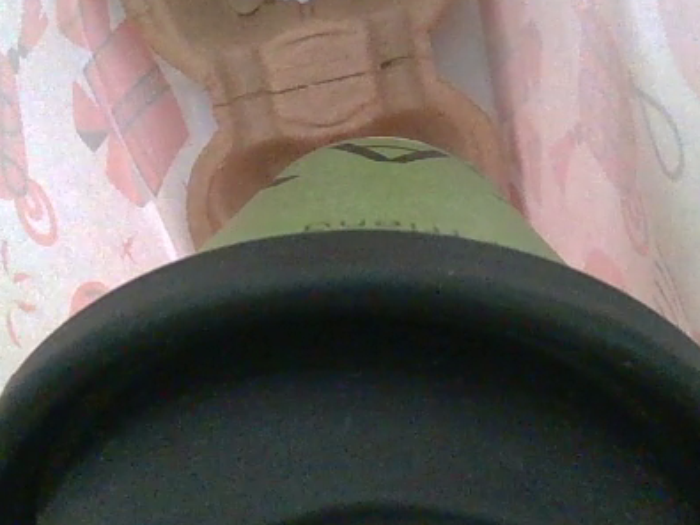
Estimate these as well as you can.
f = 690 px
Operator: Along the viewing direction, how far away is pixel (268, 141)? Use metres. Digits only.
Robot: 0.212
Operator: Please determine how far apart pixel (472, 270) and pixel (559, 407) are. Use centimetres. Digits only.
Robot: 1.4
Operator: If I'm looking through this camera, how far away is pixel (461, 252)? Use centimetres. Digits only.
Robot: 6.0
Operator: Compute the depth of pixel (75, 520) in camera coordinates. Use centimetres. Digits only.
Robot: 5.7
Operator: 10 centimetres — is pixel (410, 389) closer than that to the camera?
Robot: yes
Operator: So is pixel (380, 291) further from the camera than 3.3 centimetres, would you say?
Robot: yes
